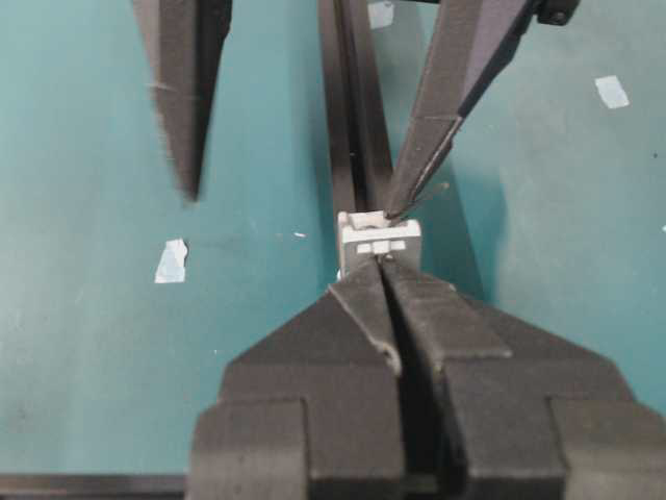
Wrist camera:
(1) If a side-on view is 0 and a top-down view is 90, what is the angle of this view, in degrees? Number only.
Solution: 54
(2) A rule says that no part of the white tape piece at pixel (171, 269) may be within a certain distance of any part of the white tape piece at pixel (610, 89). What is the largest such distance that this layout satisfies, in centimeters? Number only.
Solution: 18
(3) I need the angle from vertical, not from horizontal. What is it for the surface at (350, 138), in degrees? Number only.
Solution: 57
